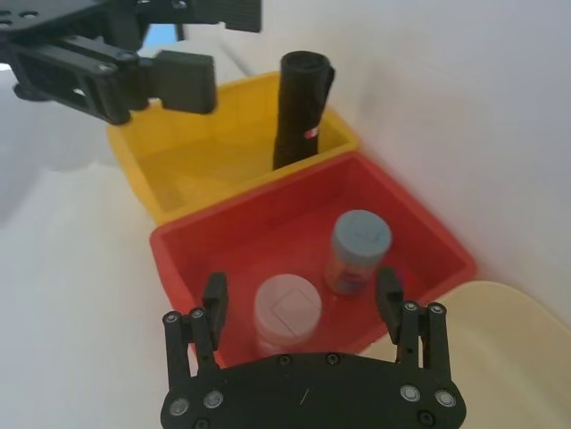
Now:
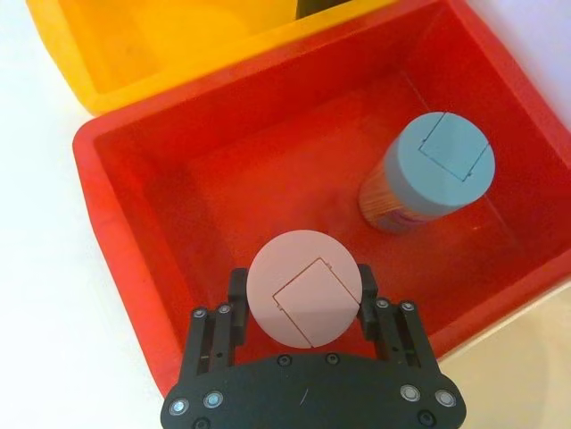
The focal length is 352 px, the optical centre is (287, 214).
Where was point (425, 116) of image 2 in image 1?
[348, 212]
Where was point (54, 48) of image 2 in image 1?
[138, 191]
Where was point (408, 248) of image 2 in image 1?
[360, 303]
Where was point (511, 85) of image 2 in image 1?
[398, 196]
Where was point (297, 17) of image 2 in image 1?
[273, 171]
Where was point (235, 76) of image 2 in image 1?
[241, 200]
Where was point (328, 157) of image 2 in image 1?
[300, 250]
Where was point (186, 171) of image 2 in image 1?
[207, 264]
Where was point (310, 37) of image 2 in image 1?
[282, 178]
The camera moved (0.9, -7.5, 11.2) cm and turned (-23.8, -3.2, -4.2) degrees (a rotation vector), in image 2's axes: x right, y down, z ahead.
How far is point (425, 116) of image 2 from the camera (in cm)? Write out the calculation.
In image 1: (348, 212)
Lens distortion: small
Corrected for the turn = (348, 212) rotated by (23.8, 3.2, 4.2) degrees = (381, 61)
Disparity in y = 61 − 116 = -55 px
Pixels from centre = 61 − 214 = -153 px
Depth = (focal length × move down − pixels from centre × move ahead) / disparity = (352 × (-7.5) − (-153) × 11.2) / (-55) = (-2640 − (-1713.6)) / (-55) = -926.4 / (-55) = 16.8 cm
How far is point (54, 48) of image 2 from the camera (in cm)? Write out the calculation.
In image 1: (138, 191)
Lens distortion: small
Corrected for the turn = (138, 191) rotated by (23.8, 3.2, 4.2) degrees = (151, 21)
Disparity in x = 151 − 54 = 97 px
Pixels from centre = 151 − 287 = -136 px
Depth = (focal length × move right − pixels from centre × move ahead) / disparity = (352 × 0.9 − (-136) × 11.2) / 97 = (316.8 − (-1523.2)) / 97 = 1840 / 97 = 19.0 cm
